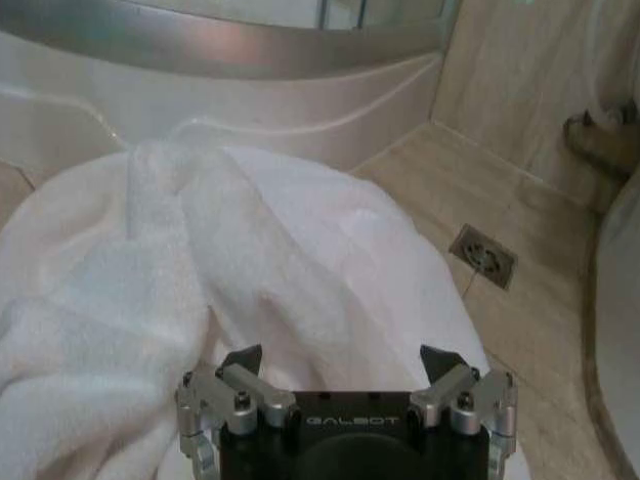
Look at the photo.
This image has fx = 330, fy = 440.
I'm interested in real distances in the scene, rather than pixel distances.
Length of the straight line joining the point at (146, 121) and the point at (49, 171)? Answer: about 13.9 centimetres
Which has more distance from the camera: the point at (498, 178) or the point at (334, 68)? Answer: the point at (498, 178)
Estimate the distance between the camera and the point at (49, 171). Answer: about 43.8 centimetres
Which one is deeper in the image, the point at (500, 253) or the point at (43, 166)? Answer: the point at (500, 253)
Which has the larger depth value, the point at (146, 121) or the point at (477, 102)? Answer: the point at (477, 102)
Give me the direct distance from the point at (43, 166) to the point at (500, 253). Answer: about 65.0 centimetres
